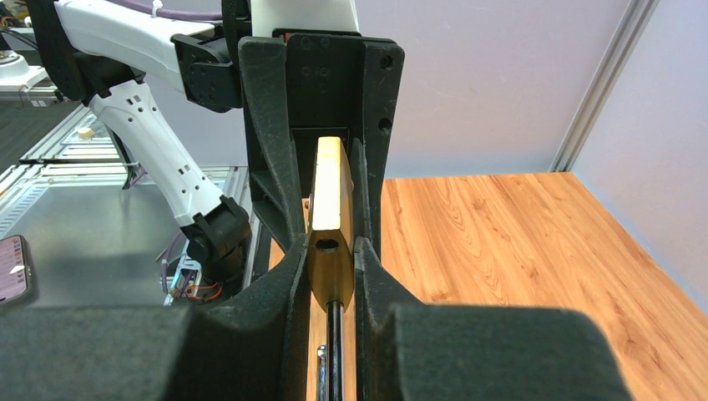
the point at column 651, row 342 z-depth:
533 mm
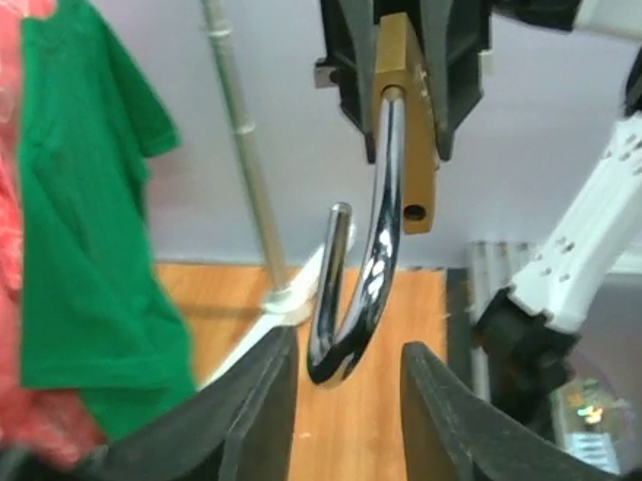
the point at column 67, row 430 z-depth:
568 mm
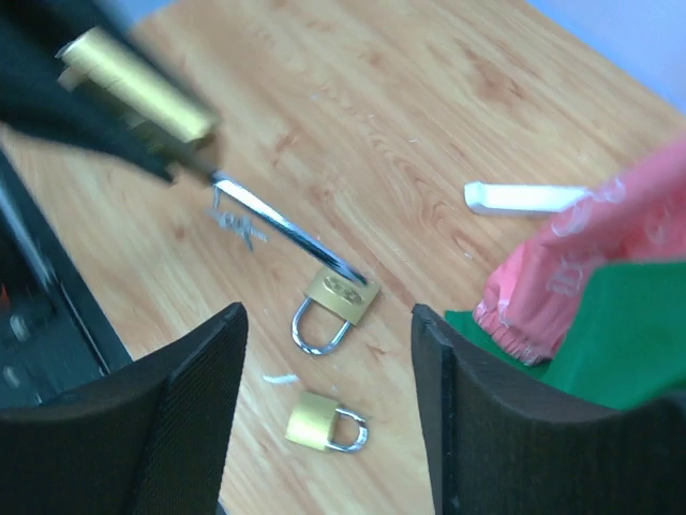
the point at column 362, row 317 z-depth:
489 mm
